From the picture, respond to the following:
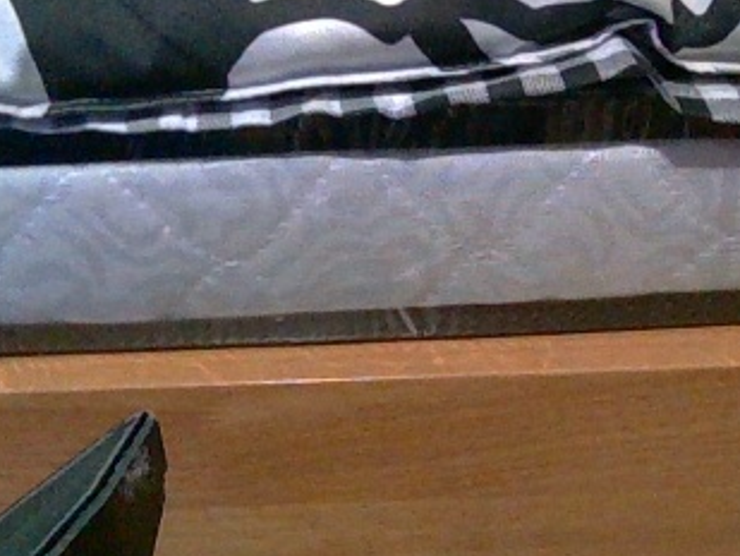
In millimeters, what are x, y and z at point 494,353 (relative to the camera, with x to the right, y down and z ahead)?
(40, 24, 303)

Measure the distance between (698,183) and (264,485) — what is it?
16.8cm

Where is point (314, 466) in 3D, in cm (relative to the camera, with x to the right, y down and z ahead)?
(-1.7, 6.0, 31.2)

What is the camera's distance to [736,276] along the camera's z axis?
30.7cm

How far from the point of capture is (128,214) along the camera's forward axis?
0.29 metres

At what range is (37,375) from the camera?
0.995 ft

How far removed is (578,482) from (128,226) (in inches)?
6.52

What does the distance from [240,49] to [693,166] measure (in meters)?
0.14

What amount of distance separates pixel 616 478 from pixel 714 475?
1.31 inches

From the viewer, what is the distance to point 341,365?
0.30 meters

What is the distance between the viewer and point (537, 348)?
304 mm

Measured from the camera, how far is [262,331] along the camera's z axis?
0.31 meters

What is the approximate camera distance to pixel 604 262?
305 millimetres

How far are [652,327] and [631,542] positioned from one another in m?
0.08

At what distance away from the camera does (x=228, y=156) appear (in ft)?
0.92

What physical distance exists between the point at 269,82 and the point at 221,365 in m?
0.09

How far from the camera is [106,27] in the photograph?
0.26 meters

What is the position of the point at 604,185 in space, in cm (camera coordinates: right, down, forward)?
(7.3, -2.9, 28.9)
